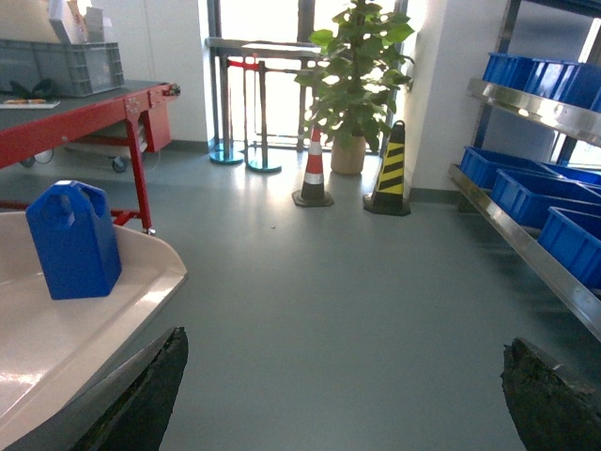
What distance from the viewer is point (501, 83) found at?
203.1 centimetres

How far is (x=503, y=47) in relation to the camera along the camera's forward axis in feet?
7.533

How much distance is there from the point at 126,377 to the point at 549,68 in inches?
82.29

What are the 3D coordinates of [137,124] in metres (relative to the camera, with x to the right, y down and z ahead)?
(-0.883, -0.552, 1.924)

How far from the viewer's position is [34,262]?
12.91 inches

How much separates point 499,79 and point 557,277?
1.201m

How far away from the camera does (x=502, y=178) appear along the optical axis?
6.497 ft

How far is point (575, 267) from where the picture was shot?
1420 mm

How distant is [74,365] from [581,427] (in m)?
0.275

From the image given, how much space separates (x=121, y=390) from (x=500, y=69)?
8.110 feet

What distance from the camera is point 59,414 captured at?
2.84 inches

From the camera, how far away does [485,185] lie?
218.6 centimetres

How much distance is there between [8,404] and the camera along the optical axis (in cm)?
22.2

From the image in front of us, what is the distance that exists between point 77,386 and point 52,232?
11.9 cm

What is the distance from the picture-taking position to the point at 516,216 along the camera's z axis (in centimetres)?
182.5

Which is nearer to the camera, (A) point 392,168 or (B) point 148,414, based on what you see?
(B) point 148,414

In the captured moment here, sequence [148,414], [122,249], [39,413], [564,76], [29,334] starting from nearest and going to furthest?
[148,414]
[39,413]
[29,334]
[122,249]
[564,76]

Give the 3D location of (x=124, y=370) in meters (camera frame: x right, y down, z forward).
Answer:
(-0.040, 0.030, 0.080)

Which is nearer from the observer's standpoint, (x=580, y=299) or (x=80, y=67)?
(x=580, y=299)

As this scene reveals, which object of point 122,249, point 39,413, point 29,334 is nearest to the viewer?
point 39,413

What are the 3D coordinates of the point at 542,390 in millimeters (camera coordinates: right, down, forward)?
(51, 35, 81)

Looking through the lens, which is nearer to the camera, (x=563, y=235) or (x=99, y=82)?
(x=563, y=235)
